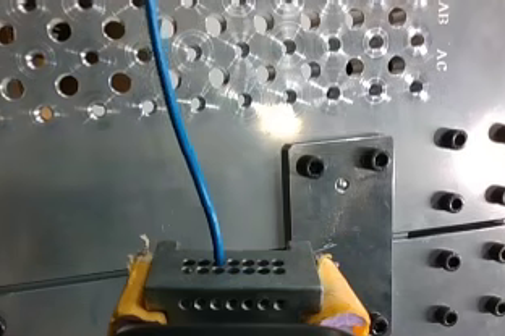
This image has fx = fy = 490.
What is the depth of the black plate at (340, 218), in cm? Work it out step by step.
Physical size ≈ 5.1 cm
Edge pixels: (284, 227), (390, 227)
Size in the image = 390 − 284 = 106 px
Distance = focal length × physical size ÷ size in the image = 490 × 5.1 ÷ 106 = 23.6 cm
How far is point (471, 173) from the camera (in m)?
0.237
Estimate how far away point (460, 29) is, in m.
0.219
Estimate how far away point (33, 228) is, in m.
0.198
